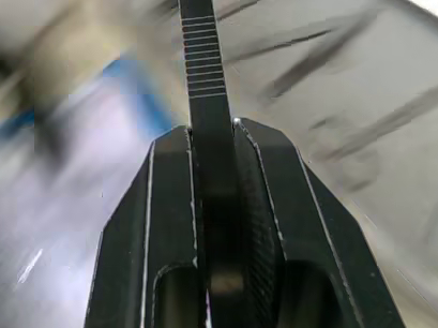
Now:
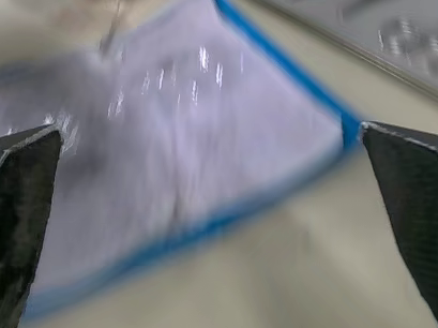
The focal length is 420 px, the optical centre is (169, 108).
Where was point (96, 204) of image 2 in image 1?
[27, 317]
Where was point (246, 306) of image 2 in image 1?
out of view
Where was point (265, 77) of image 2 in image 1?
hidden
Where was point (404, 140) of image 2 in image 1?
on the gripper
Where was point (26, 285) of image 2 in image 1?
on the gripper
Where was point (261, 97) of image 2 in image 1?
hidden
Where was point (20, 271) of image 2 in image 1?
on the gripper
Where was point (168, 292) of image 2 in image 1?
out of view
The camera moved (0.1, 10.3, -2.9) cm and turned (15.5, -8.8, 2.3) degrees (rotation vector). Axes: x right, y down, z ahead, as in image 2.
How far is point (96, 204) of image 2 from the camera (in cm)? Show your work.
In image 1: (27, 317)
Lens distortion: small
Corrected for the turn = (27, 317) rotated by (-15.5, 8.8, -2.3) degrees = (88, 477)
Shift in y = 477 − 204 = 273 px
Pixels from centre = 477 − 108 = 369 px
Depth = (focal length × move down − pixels from centre × move ahead) ÷ shift = (420 × 10.3 − 369 × (-2.9)) ÷ 273 = (4326 − (-1070.1)) ÷ 273 = 5396.1 ÷ 273 = 19.8 cm
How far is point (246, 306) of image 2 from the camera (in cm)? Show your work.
In image 1: out of view, so can't triangulate
Estimated depth ≈ 15.3 cm
